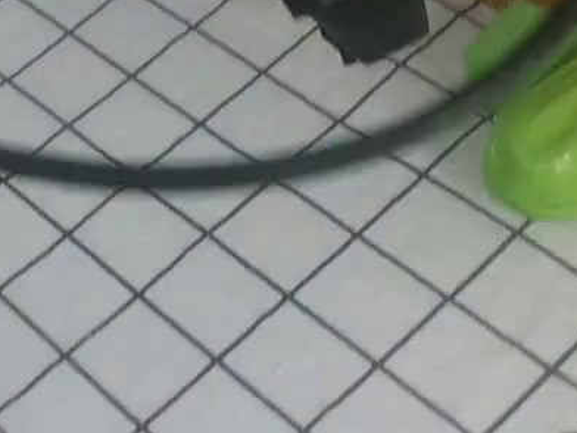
How long would a straight line from the point at (364, 420) to the point at (370, 206) be? I need it in meters.
Roughly 0.10 m.

What is the distance between the camera and the point at (370, 206)? I need it in meters.
Roughly 0.56 m.

Can you tell if the point at (153, 150) is more than 0.89 m away from the camera?
No.

Tell me the distance from the viewpoint to the point at (190, 223). I need it in meters.
Roughly 0.56 m.

Find the distance between the point at (250, 211) and the camera. I need it in meters.
Roughly 0.56 m.

i need the depth for the point at (281, 395)
I need it in meters.
Roughly 0.51 m.

How far is the point at (364, 420) from where the picture was taken? I need it in meters.
Roughly 0.50 m.

Find the distance between the point at (529, 140) and the camera. I need it in meters.
Roughly 0.52 m.

